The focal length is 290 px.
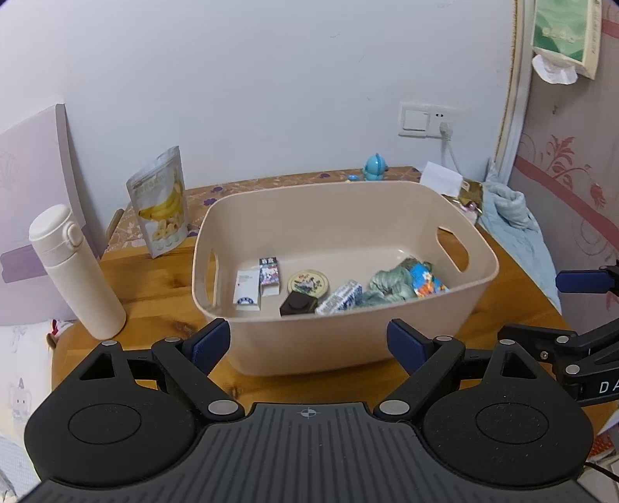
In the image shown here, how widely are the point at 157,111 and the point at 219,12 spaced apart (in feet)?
0.80

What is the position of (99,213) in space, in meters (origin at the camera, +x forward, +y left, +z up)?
(0.588, 0.530, 0.096)

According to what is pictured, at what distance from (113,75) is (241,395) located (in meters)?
0.63

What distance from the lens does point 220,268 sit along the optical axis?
34.0 centimetres

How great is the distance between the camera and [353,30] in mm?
484

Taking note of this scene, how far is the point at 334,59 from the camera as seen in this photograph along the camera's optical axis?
1.710 ft

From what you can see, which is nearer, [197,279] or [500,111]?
[197,279]

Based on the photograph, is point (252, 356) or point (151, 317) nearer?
point (252, 356)

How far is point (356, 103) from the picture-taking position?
596 millimetres

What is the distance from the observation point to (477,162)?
77.3cm

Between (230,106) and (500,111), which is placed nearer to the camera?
(230,106)

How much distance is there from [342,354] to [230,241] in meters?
0.21

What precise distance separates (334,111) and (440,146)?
1.079 feet

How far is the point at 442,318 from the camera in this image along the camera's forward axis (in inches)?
9.78

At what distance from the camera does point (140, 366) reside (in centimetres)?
8.2

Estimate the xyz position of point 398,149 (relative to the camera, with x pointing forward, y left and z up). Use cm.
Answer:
(69.2, -23.0, 26.2)

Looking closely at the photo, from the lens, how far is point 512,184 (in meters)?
0.75
